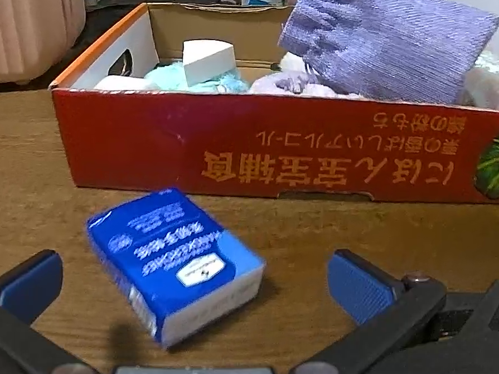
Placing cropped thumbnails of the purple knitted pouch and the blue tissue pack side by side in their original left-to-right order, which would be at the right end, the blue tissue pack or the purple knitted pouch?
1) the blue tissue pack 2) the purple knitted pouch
2)
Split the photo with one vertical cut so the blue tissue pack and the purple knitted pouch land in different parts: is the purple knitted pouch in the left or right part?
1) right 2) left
1)
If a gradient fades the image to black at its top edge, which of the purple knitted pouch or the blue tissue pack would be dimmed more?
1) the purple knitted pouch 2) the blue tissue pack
1)
